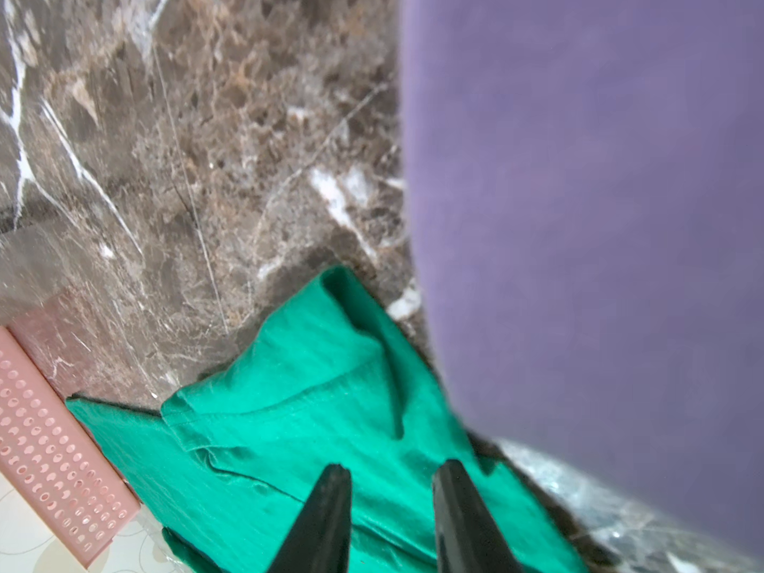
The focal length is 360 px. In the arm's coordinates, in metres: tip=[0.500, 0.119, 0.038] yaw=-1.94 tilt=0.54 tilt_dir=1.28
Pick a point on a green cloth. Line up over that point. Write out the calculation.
Green cloth: pixel (327, 394)
Where the gripper would land: (424, 429)
Error right in the picture ~ -0.035 m
Error up in the picture ~ -0.002 m
Picture right, in the arm's axes = (cos(yaw), sin(yaw)) = (cos(-1.94), sin(-1.94)) = (-0.361, -0.933)
Picture up, in the arm's axes = (-sin(yaw), cos(yaw)) = (0.933, -0.361)
Move = error right * picture right + error up * picture up = -0.035 * (-0.361, -0.933) + (-0.002) * (0.933, -0.361) = (0.011, 0.033) m
Target = tip + move = (0.500, 0.119) + (0.011, 0.033) = (0.511, 0.152) m
Length of the move = sqrt(0.011**2 + 0.033**2) = 0.035 m
Lined up before the move (within 0.02 m)? 0.035 >= 0.02, so no
